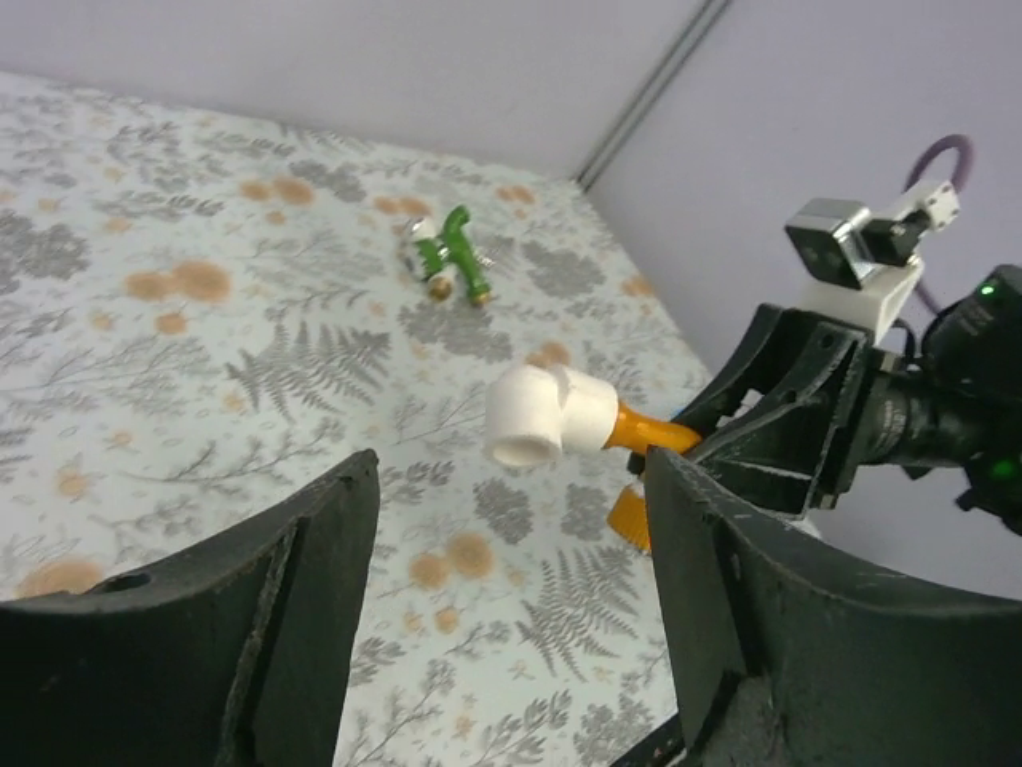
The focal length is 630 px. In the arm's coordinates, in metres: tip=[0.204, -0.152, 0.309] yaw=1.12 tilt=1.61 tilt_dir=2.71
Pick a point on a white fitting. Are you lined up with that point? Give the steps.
White fitting: pixel (545, 414)
Where the gripper would land, going straight down: (240, 746)
Offset right in the image ≈ 0.053 m
Offset up in the image ≈ 0.089 m
Image right, in the arm's axes = (cos(yaw), sin(yaw)) = (cos(1.12), sin(1.12)) = (0.436, 0.900)
Image up, in the arm's axes = (-sin(yaw), cos(yaw)) = (-0.900, 0.436)
Move = offset right × image right + offset up × image up = 0.053 × (0.436, 0.900) + 0.089 × (-0.900, 0.436) = (-0.057, 0.087) m
New position = tip + move = (0.204, -0.152) + (-0.057, 0.087) = (0.147, -0.065) m
Length of the move = √((-0.057)² + 0.087²) = 0.104 m
Lined up (within 0.02 m)? 0.104 ≥ 0.02, so no
